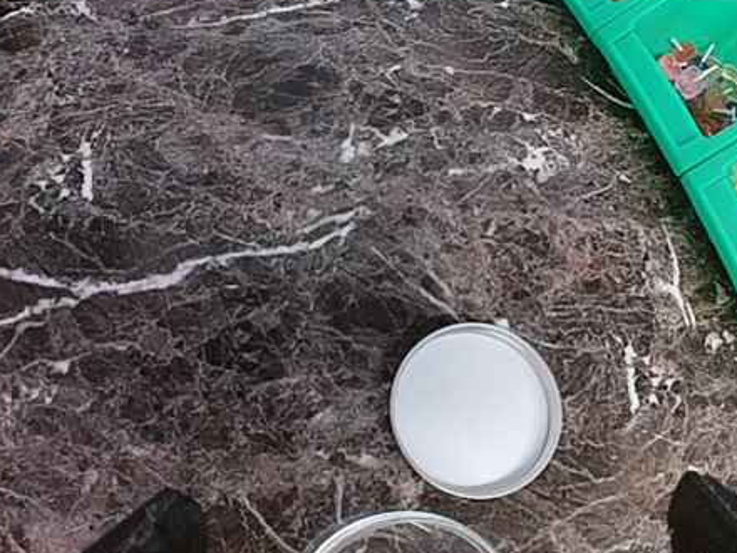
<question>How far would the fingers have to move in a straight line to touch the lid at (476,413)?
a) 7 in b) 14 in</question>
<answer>a</answer>
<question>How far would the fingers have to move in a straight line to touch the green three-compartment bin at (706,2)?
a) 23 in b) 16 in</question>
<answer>b</answer>
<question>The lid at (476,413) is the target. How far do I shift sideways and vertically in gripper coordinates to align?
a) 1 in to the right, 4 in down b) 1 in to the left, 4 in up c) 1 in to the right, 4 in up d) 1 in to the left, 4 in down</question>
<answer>a</answer>
